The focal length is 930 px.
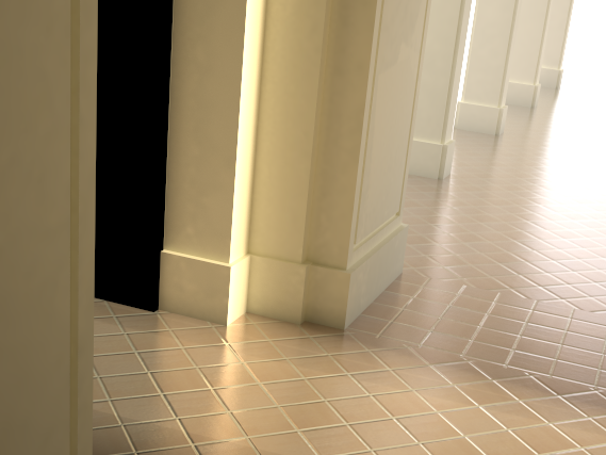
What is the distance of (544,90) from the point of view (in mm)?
21334

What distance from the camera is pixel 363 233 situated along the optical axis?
264 inches

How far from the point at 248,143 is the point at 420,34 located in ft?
5.70

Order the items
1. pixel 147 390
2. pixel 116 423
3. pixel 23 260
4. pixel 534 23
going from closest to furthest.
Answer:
1. pixel 23 260
2. pixel 116 423
3. pixel 147 390
4. pixel 534 23

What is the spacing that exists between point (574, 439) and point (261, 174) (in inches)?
106

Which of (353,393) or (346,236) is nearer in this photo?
(353,393)

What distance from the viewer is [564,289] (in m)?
7.84

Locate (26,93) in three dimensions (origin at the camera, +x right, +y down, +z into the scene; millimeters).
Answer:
(-831, -399, 2889)

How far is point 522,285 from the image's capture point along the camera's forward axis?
7837mm

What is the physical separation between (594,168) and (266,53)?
8.10 meters

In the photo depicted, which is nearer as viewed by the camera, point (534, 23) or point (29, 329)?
point (29, 329)

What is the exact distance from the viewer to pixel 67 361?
3.35m

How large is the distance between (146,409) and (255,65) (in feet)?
7.68

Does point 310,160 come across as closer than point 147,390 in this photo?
No

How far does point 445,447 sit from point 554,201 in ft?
21.1

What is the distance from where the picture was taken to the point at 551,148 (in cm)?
1422

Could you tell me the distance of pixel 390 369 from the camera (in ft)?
19.5

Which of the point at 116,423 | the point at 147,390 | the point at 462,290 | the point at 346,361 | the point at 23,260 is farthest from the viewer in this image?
the point at 462,290

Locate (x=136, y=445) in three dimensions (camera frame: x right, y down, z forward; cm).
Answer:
(-86, 112, 476)

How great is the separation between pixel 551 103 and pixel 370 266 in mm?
13442

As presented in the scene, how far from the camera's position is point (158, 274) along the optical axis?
6471 mm

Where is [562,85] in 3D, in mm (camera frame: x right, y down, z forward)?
(6248, -3386, 22531)

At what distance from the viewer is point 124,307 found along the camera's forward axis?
6.55 meters
